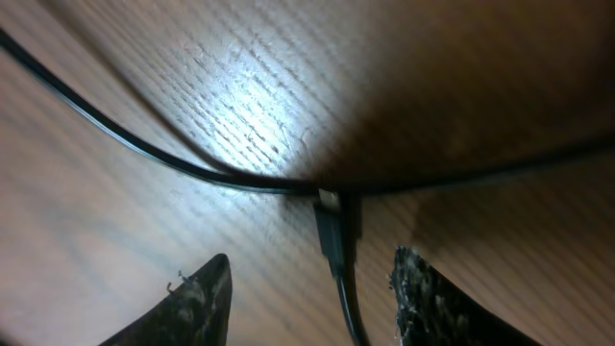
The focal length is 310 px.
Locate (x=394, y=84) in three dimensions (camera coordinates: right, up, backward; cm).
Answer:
(2.4, 2.4, -8.5)

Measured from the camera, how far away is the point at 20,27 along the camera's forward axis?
106 mm

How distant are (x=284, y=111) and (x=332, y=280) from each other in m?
0.07

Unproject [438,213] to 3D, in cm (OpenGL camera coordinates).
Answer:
(4.2, -1.3, -9.8)

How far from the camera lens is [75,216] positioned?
0.14 metres

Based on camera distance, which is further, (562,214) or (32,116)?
(32,116)

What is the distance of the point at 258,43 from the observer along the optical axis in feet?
0.29

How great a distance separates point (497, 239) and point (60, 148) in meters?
0.17

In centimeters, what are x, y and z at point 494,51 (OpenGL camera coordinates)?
(4.6, 2.9, -7.5)

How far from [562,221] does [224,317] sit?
0.10 metres

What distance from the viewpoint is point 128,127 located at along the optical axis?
4.49 inches

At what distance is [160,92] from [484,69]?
0.10 meters

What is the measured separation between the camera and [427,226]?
10.1cm

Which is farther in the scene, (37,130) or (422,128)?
(37,130)

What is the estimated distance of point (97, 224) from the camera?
14.3 cm

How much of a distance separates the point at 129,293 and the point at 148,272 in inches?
1.02

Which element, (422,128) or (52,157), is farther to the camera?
(52,157)

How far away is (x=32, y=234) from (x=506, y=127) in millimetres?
215

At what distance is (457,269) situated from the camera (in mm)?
105

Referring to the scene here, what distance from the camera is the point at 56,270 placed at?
0.17 meters

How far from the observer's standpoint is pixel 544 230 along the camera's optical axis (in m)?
0.09
